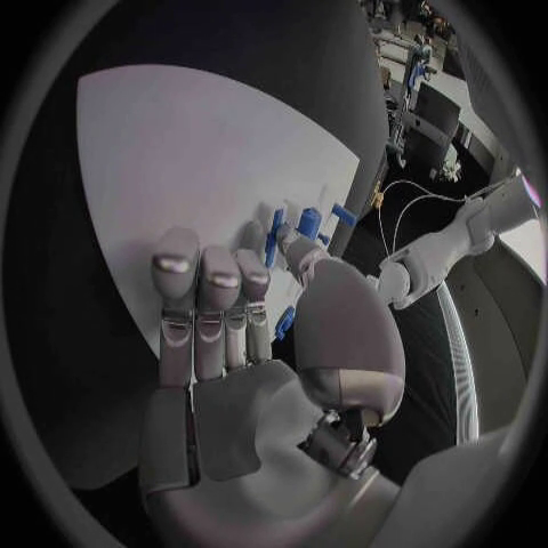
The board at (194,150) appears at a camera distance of 63 millimeters.
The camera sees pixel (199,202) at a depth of 81 millimeters.
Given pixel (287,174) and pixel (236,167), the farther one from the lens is pixel (287,174).
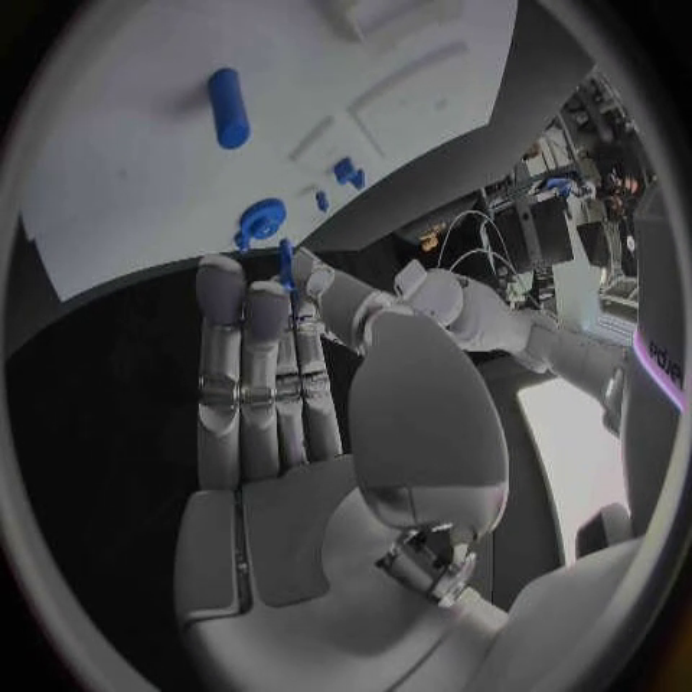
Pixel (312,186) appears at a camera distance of 213 millimeters.
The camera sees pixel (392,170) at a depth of 246 millimeters.
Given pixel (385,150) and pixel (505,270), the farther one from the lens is pixel (505,270).
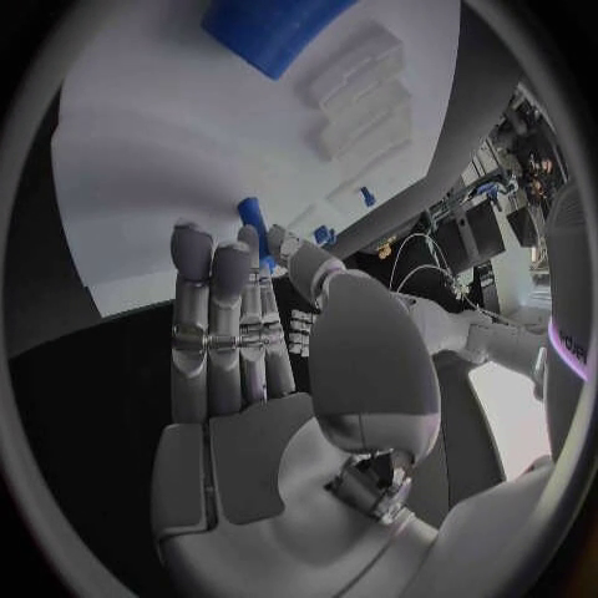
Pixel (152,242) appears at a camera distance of 99 millimeters.
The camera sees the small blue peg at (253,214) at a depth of 109 millimeters.
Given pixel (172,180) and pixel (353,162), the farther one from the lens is pixel (353,162).
